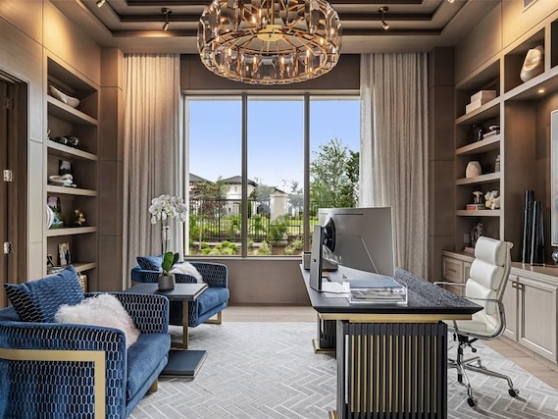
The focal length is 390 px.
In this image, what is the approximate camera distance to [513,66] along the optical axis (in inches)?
149

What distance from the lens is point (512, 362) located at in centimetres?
318

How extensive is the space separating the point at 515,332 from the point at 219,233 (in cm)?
346

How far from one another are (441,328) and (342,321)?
499 mm

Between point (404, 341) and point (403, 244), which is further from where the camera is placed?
point (403, 244)

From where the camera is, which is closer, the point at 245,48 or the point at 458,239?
the point at 245,48

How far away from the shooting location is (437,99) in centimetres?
482

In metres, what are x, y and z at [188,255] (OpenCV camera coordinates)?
(-1.21, 0.62, 5.18)

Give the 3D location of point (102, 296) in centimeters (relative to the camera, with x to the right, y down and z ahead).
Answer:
(-113, 56, 246)

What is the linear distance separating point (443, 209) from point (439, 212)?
62mm

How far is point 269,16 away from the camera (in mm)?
2341

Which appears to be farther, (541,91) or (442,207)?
(442,207)

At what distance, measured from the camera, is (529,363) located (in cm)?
317

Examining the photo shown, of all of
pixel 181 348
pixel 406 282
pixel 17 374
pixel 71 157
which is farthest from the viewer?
pixel 71 157

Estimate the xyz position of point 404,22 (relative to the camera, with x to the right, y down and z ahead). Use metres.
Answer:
(1.40, -2.09, 4.35)

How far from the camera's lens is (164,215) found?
3.42 meters

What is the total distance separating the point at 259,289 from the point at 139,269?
1.73 metres

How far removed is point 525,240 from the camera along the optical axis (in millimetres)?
3565

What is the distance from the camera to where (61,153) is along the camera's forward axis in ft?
13.9

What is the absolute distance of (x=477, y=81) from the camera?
4.51 m

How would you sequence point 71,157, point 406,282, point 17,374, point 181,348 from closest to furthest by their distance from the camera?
point 17,374 → point 406,282 → point 181,348 → point 71,157

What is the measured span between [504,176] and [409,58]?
2052 mm

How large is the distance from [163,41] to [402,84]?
9.82 ft
